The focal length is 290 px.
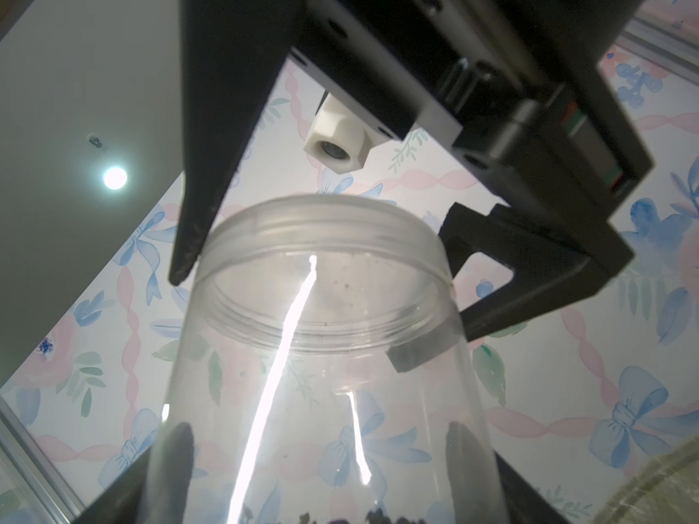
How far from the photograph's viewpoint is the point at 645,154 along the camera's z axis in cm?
8.3

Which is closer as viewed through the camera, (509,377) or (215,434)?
(215,434)

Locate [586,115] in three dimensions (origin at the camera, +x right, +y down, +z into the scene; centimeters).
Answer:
(5.4, -3.1, 7.3)

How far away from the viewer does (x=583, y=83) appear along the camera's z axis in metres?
0.068

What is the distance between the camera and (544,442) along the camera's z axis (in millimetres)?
468

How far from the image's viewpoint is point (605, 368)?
483mm

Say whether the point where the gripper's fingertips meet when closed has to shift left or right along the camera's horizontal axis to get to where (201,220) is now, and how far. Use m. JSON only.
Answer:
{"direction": "left", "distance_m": 0.029}

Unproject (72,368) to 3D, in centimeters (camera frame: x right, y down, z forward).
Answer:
(-52.9, 19.0, 51.1)

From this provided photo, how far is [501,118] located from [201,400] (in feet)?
0.313

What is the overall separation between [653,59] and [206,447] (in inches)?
31.52

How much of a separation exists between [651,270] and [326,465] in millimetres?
653

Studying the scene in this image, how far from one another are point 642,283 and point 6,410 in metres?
1.115

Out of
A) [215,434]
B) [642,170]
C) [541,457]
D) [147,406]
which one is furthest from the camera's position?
[147,406]

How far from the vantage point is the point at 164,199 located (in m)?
0.568

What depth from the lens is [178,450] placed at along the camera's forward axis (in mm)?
68

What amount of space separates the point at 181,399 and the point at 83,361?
66.2cm

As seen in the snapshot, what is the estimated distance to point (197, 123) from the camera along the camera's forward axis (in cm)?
5.4

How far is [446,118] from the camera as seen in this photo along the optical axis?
8.7cm

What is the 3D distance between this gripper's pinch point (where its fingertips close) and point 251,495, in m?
0.040

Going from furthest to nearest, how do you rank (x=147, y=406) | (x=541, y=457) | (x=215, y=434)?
(x=147, y=406) > (x=541, y=457) > (x=215, y=434)

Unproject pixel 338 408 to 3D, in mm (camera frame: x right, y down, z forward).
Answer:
(-3, 30, 64)

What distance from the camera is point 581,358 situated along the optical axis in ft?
1.599

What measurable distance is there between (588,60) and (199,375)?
109mm

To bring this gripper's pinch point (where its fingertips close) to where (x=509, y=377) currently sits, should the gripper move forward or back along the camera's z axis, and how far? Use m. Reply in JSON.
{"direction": "forward", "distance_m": 0.394}

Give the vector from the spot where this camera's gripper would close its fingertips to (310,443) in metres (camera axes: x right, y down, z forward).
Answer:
(-0.001, -0.017, -0.034)

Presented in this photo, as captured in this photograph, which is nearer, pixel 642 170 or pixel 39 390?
pixel 642 170
